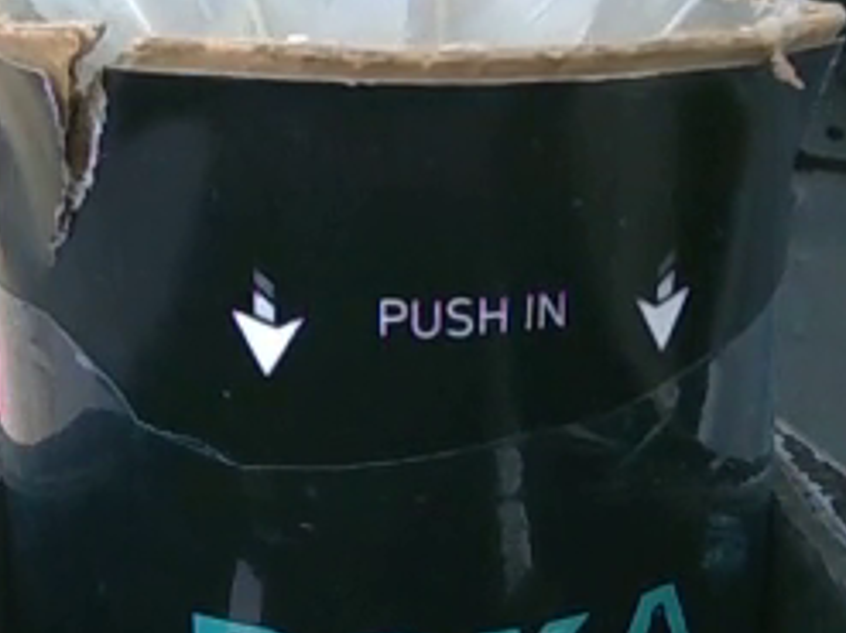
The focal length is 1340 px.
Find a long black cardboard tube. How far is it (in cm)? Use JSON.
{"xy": [388, 402], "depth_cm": 8.2}
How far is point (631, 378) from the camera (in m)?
0.086
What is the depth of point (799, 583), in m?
0.100
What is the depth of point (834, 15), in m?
0.096
